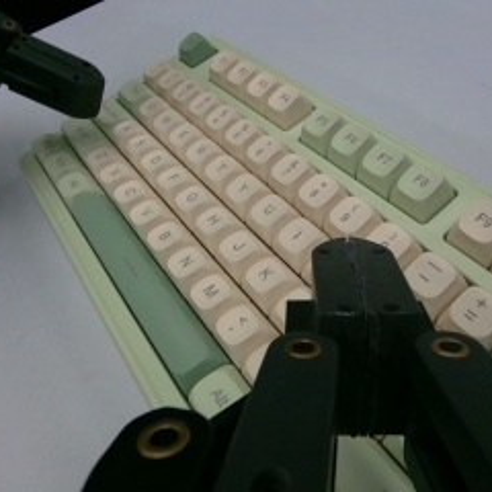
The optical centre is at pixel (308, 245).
Query: What is the camera-relative position of the green space bar, in inches, with the axes x right, y down, z forward?
Result: (-1.6, 1.4, 5.8)
